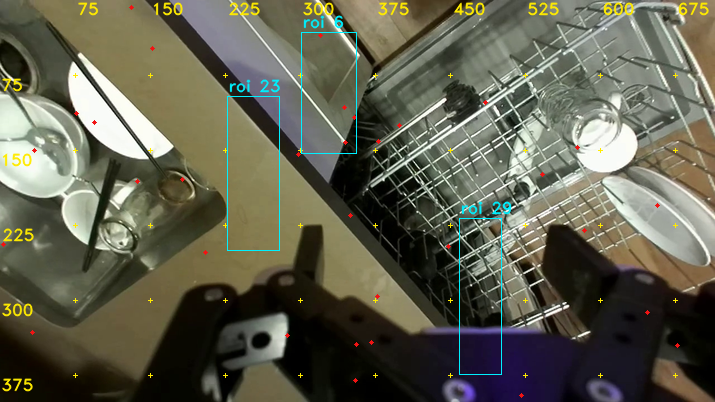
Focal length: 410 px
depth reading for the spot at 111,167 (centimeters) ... 54.5
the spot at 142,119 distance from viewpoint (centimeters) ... 51.4
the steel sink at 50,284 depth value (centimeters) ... 63.2
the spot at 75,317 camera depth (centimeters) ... 63.4
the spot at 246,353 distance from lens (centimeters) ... 11.3
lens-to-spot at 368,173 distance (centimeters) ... 66.1
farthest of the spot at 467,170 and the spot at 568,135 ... spot at 467,170
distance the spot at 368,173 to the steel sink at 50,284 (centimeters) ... 52.2
